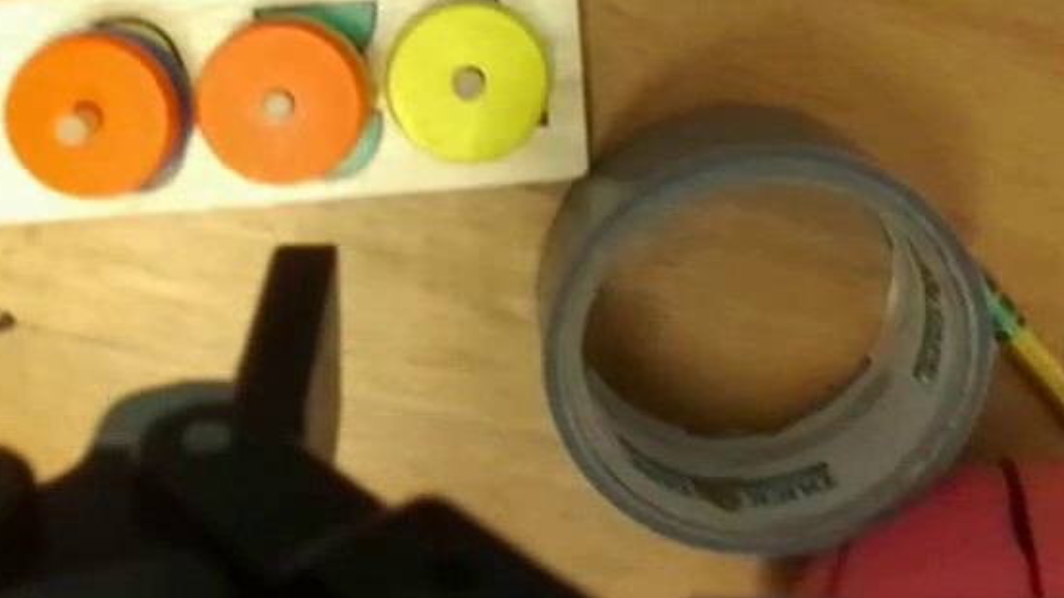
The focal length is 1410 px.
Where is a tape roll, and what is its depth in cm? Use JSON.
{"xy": [751, 493], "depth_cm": 31.2}
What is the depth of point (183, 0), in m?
0.32
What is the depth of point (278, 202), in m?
0.34
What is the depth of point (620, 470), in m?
0.30
